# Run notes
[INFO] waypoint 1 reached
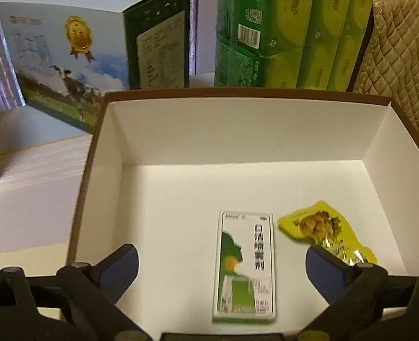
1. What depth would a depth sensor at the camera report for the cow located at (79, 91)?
374 millimetres
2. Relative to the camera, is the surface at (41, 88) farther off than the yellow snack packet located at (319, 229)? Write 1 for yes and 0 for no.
1
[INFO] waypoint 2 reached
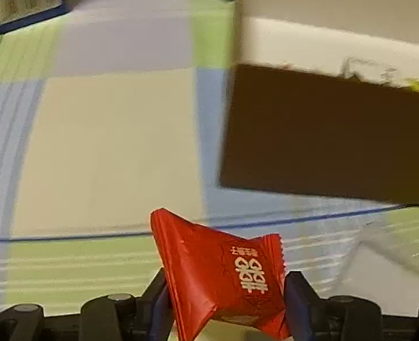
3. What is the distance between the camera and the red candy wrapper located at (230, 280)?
134 millimetres
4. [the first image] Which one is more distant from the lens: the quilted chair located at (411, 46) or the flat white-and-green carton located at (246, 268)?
The quilted chair
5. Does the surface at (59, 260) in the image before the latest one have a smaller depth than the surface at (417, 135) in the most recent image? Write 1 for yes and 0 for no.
0
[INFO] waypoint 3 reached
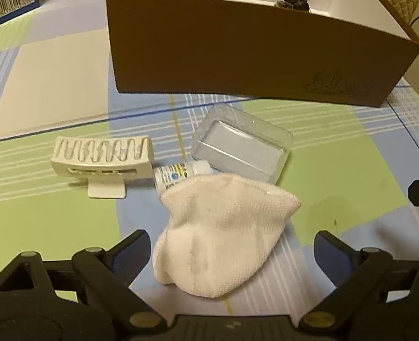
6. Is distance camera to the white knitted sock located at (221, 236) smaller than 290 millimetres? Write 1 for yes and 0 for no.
1
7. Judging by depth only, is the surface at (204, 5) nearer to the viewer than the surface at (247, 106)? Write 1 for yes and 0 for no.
1
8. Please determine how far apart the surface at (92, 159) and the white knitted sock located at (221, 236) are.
117 millimetres
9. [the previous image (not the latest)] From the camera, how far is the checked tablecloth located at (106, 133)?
352 millimetres
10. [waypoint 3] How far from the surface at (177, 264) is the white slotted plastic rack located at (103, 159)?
100 millimetres
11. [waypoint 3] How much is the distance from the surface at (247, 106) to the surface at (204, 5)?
129 millimetres
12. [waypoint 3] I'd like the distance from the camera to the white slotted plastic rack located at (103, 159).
224 millimetres
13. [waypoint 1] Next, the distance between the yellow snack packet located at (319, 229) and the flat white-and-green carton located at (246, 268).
102 millimetres
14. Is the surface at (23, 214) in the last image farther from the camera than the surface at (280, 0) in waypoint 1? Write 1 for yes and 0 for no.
0
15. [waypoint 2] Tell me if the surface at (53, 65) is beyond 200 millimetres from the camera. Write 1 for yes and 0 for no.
1
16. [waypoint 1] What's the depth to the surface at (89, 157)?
259 millimetres
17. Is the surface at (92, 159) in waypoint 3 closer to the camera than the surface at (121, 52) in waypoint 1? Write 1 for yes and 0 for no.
1
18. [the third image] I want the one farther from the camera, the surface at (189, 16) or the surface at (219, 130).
The surface at (219, 130)
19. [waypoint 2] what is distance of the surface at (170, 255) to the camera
136 millimetres
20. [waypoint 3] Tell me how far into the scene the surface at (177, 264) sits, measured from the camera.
186 millimetres
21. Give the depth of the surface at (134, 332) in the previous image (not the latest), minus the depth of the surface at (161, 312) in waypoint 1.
-174 millimetres
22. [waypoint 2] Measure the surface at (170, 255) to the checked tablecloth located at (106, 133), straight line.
236 millimetres
